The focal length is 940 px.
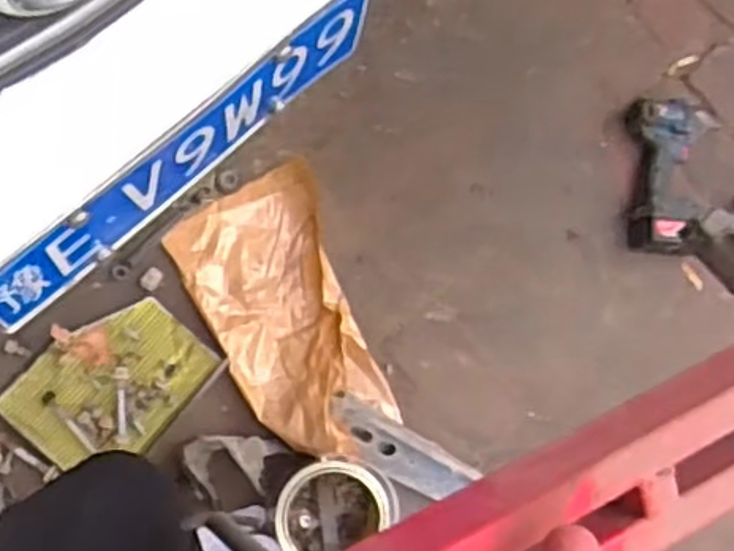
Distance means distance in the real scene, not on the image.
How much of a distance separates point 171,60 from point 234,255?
0.302 m

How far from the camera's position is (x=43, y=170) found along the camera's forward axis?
1.382 metres

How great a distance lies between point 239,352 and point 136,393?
154mm

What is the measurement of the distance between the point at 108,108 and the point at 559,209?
0.684m

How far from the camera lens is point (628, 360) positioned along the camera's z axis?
142.3cm

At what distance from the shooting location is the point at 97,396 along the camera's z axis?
127.3cm

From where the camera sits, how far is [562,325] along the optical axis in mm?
1439

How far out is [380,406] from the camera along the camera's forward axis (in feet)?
4.495

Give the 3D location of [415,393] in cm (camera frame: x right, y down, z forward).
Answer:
(7.0, 17.6, 138.3)

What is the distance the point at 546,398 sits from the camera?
1.441 metres

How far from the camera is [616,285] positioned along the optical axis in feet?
4.649

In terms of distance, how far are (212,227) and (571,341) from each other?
56.7 cm

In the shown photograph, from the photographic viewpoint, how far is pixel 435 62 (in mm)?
1409

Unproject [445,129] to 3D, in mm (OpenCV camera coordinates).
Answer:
(114, -215, 1418)

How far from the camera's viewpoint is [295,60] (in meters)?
0.817

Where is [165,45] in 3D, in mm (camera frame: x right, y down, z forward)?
(-294, -330, 1375)

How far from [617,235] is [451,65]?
0.350 metres

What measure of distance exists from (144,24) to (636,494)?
108.1 centimetres
